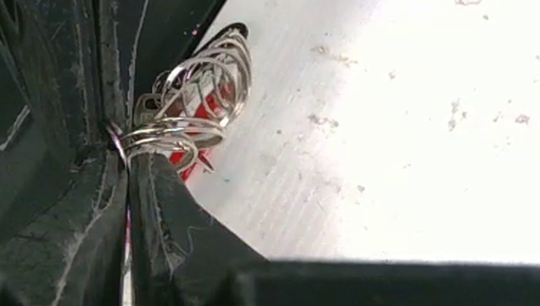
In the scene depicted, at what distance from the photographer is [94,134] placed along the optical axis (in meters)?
0.141

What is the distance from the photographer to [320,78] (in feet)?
1.036

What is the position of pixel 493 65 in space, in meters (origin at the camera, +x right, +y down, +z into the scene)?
(0.099, -0.041, 0.306)

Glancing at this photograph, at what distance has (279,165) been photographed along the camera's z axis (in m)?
0.305

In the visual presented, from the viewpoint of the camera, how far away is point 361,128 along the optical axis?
0.305 meters

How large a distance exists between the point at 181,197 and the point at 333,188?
192mm

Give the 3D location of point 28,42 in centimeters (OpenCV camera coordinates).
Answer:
(-5.7, -2.6, 13.9)

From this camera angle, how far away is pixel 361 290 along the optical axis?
38mm

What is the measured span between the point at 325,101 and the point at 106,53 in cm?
18.1

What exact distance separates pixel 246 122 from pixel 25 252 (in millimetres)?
234

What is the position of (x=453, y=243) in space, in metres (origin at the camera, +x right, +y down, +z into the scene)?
(0.074, 0.037, 0.286)

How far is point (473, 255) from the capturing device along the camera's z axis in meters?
0.284

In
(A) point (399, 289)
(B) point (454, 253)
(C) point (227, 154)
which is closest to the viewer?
(A) point (399, 289)

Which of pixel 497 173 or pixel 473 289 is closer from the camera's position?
pixel 473 289

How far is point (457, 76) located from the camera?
307 millimetres

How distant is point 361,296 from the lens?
3.7cm

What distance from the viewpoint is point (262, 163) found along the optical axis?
30.7 cm

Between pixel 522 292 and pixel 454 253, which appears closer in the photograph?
pixel 522 292

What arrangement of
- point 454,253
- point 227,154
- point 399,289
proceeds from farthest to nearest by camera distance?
point 227,154
point 454,253
point 399,289

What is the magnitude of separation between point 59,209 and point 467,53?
24.8 centimetres

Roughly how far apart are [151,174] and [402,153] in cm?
19.6

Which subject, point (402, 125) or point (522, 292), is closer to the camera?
point (522, 292)
